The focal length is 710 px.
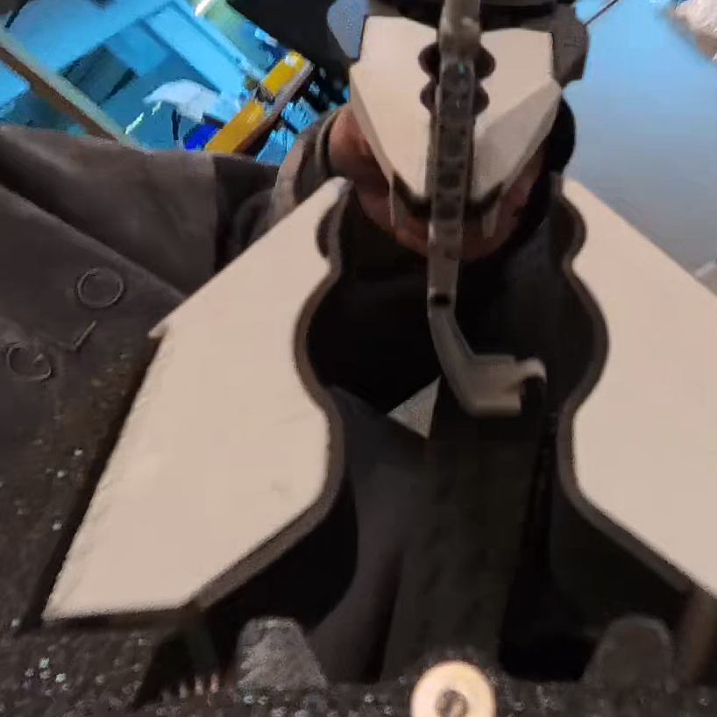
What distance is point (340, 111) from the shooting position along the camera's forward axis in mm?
308

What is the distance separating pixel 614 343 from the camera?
8.8cm

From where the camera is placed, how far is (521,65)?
0.206 meters

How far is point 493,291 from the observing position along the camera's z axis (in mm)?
402

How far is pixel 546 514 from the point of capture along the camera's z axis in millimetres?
275

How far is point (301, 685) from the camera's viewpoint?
0.062 m

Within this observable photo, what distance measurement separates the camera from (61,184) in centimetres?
41.6
